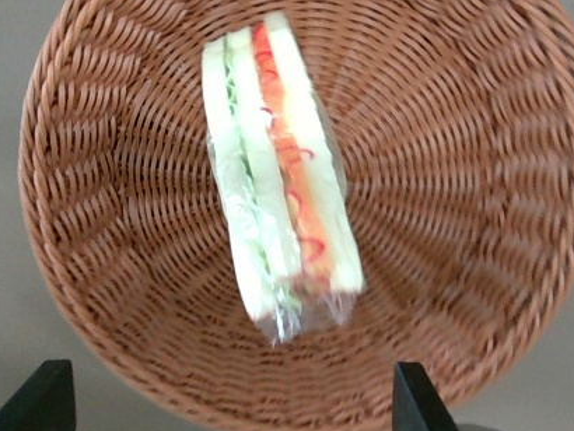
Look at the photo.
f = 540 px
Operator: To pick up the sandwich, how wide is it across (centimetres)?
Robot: 5.3 cm.
